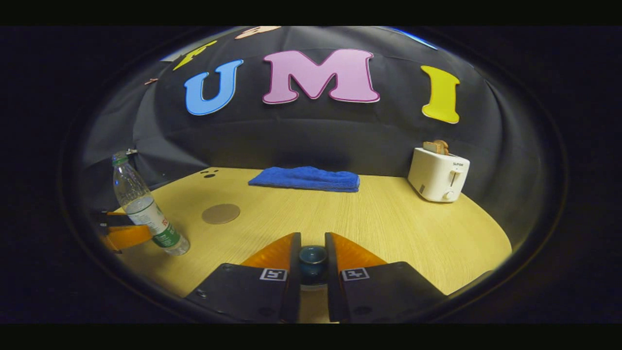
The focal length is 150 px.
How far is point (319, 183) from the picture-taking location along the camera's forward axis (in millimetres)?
432

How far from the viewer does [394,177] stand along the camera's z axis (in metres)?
0.51

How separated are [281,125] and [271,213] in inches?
12.72

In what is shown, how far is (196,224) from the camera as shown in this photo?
0.781ft

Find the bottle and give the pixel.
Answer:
(146, 214)

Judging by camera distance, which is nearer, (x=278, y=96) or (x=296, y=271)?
(x=296, y=271)

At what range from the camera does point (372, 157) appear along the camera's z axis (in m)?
0.47

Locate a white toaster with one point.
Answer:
(439, 181)

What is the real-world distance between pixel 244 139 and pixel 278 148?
0.495 feet

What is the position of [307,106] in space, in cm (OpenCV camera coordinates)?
(-1.2, -27.9, 38.8)

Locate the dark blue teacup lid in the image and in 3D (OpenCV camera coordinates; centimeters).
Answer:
[313, 253], at (0.2, 6.1, 10.7)

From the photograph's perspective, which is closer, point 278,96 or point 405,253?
point 405,253

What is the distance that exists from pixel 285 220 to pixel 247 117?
42.5 centimetres

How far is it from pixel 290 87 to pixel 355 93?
0.653 feet

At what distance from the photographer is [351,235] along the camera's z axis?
0.25 m

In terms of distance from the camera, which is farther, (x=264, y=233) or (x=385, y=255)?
(x=264, y=233)

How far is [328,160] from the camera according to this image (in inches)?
19.66

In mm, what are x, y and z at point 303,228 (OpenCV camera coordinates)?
(-14, 89, 269)

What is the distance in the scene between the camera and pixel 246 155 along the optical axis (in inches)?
21.43

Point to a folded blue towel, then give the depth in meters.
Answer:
(305,179), 0.464 meters

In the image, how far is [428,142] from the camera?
347 millimetres

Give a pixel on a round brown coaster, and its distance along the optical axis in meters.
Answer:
[220, 214], 0.290 meters
